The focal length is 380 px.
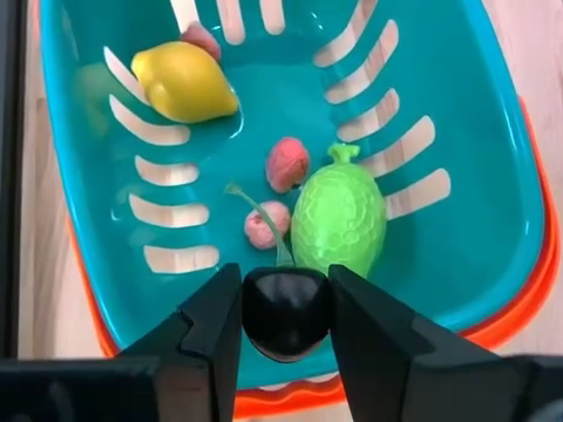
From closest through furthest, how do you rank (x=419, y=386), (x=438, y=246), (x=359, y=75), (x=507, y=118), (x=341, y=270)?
1. (x=419, y=386)
2. (x=341, y=270)
3. (x=507, y=118)
4. (x=438, y=246)
5. (x=359, y=75)

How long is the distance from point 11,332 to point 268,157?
18.1 centimetres

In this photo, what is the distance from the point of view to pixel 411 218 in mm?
213

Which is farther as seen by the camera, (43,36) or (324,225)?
(324,225)

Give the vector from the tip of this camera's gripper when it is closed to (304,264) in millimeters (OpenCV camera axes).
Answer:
(10, 6, 79)

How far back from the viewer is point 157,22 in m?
0.206

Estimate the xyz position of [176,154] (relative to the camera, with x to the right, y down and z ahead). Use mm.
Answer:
(-65, -35, 230)

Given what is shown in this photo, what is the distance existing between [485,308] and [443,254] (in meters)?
0.041

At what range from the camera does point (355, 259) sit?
0.179 meters

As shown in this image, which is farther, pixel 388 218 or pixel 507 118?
pixel 388 218

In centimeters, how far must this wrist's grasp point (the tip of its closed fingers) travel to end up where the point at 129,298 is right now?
5.7

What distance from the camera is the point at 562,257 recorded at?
0.760 ft

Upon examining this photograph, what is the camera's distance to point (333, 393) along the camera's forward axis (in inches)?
5.34

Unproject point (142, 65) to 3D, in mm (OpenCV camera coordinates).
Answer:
(-75, -79, 200)

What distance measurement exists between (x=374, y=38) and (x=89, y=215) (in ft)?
0.574

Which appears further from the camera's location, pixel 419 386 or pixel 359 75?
pixel 359 75

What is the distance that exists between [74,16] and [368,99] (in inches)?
6.34

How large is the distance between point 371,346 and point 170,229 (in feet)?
0.514

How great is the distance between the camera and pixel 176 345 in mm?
60

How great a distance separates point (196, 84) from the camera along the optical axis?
20.3cm

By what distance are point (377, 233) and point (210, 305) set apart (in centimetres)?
12.4

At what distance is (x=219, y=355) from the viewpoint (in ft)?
0.209

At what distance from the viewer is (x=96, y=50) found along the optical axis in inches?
6.57

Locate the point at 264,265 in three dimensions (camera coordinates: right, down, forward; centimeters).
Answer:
(-1.0, 3.2, 22.2)

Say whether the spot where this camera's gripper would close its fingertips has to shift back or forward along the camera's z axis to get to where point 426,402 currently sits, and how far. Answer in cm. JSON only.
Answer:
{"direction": "back", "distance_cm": 5.4}

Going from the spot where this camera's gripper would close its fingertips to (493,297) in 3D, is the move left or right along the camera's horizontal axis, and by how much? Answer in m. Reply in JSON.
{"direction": "right", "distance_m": 0.071}

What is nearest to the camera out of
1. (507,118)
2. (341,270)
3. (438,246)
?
(341,270)
